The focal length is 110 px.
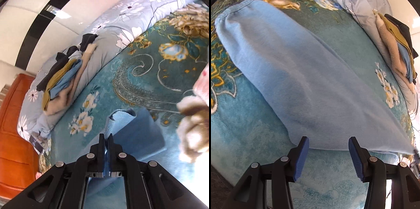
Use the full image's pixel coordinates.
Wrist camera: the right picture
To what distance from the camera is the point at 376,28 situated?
0.296 metres

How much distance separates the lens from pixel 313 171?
14.7 cm

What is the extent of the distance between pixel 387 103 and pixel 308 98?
314 mm

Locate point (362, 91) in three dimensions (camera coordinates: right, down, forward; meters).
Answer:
(0.111, -0.032, 0.227)

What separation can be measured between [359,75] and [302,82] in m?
0.174

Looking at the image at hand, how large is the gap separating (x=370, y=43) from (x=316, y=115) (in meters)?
0.390

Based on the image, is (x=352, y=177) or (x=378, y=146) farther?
(x=378, y=146)

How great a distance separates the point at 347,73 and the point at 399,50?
34.1 cm

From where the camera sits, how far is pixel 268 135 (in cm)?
12.9

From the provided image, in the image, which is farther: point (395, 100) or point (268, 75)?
point (395, 100)

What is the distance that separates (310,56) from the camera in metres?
0.177

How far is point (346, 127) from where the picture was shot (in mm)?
180

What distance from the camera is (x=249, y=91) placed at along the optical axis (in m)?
0.126

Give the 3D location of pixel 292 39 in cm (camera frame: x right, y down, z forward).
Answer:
(-4.6, -11.9, 16.2)

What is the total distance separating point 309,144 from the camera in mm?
152

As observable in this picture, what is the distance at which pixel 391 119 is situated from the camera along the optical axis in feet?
0.865

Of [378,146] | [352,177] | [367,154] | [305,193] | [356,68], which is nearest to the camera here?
[367,154]
